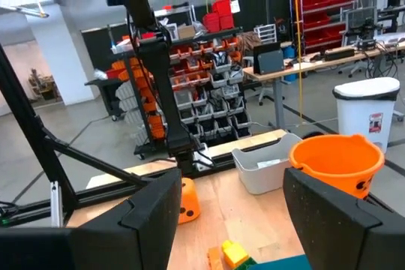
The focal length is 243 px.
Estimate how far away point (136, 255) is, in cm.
5.7
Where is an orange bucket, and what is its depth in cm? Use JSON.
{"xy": [339, 162], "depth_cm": 53.9}
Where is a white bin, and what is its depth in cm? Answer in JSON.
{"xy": [268, 168], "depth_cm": 58.2}
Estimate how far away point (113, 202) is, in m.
0.712
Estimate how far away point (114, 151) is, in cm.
309.5
